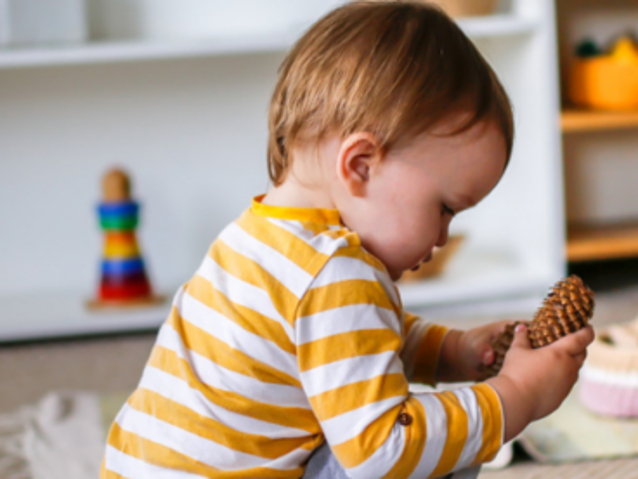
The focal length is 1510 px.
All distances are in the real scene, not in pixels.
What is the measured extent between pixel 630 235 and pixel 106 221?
0.85m

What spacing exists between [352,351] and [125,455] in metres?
0.18

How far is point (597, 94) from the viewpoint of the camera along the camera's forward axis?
2495mm

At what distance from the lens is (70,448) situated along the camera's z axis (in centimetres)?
173

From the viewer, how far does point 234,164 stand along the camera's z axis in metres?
2.68

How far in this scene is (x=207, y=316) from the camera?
0.98 meters

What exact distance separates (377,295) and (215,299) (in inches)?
4.1

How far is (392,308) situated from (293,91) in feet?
0.51

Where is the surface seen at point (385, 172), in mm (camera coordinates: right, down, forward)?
(43, -42, 970)

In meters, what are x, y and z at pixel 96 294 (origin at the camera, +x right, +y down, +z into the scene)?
(-0.36, 0.09, 2.54)

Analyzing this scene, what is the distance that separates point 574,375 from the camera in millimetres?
1022

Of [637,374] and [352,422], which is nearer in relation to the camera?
[352,422]

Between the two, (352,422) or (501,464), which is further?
(501,464)

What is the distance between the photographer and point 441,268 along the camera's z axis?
2.46 meters

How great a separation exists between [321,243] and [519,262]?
1.63 m

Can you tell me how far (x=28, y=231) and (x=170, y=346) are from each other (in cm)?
173

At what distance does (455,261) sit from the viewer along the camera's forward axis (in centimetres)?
260

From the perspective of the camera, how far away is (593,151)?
2.72 meters

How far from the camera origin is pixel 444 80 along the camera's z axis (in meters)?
0.96

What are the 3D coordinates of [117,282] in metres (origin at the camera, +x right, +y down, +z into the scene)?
(-0.31, 0.07, 2.43)

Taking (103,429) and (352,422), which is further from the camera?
(103,429)
